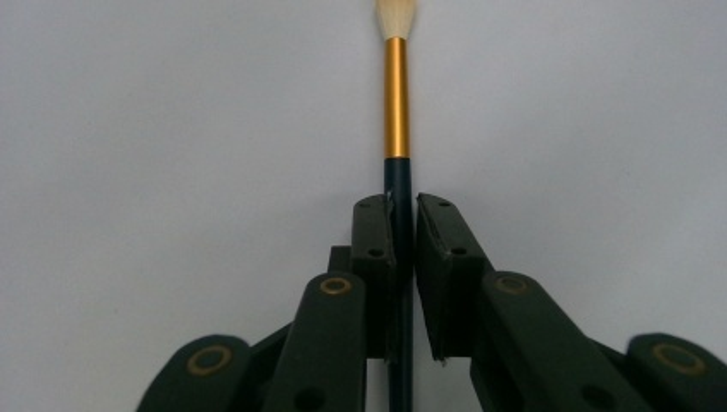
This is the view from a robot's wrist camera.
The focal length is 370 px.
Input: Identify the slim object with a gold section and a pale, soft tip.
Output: a paintbrush
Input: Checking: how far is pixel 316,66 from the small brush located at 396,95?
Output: 1.1 in
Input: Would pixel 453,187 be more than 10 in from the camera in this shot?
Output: No
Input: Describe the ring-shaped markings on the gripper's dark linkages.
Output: The dark linkages have round, brassy rings on them.
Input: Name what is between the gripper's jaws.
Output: a paintbrush handle
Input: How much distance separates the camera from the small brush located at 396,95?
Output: 4.2 in
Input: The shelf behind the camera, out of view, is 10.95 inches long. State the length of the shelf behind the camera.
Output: The shelf behind the camera is 10.95 inches long.
